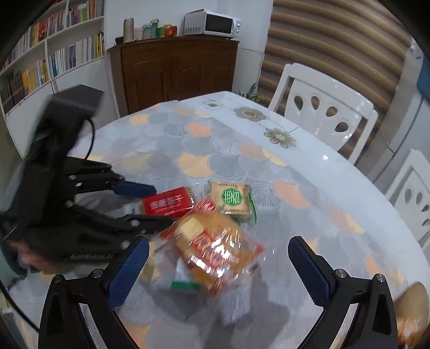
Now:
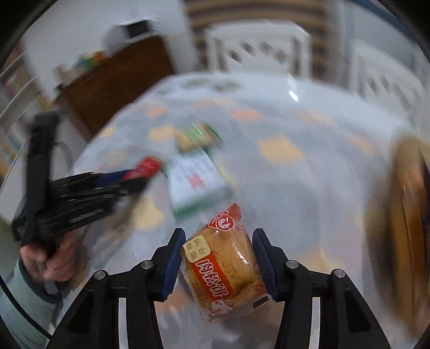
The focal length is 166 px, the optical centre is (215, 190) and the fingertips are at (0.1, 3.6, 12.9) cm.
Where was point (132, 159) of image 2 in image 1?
[150, 177]
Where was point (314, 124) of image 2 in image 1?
[346, 232]
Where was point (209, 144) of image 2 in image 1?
[242, 217]
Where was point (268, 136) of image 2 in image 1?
[301, 232]
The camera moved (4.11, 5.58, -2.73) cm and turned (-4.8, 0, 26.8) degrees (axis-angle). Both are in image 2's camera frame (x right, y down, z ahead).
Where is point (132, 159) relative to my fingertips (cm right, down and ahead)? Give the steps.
In image 1: (150, 177)
Lens distortion: too large to triangulate
Estimated depth ~ 23.8 cm
Right of the camera ~ -13.3 cm
Down from the camera ~ -4.9 cm
Offset = (right, down, depth) - fingertips = (-13.3, -4.9, 23.8) - (0.1, 3.6, 12.9) = (-13.4, -8.5, 10.9) cm
Would the fingertips close on that exact spot? no
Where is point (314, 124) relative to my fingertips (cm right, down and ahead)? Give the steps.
In image 1: (346, 232)
Lens distortion: too large to triangulate
Estimated depth ~ 21.0 cm
Right of the camera ~ 15.3 cm
Down from the camera ~ -10.3 cm
Offset = (right, down, depth) - fingertips = (15.3, -10.3, 21.0) - (0.1, 3.6, 12.9) = (15.2, -13.9, 8.1) cm
Would the fingertips close on that exact spot? no
